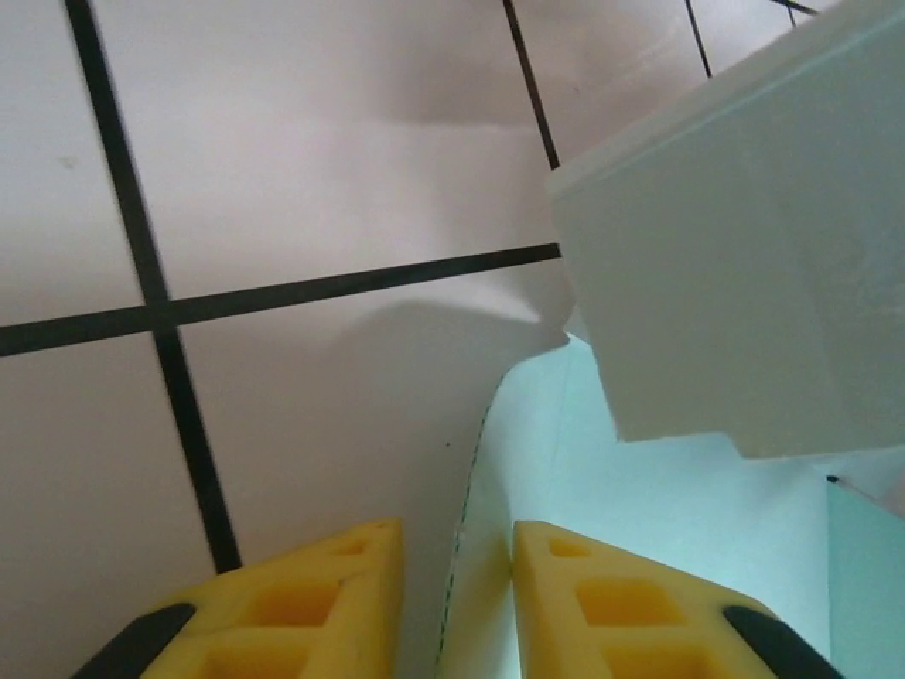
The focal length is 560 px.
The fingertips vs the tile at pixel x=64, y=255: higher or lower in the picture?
The fingertips are lower in the picture.

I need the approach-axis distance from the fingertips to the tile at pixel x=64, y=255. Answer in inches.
0.3 in forward.

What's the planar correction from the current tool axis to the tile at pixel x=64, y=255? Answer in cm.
Shift 5.7 cm left and 4.8 cm up.

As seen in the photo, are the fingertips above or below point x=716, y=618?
In the photo, the fingertips are above point x=716, y=618.

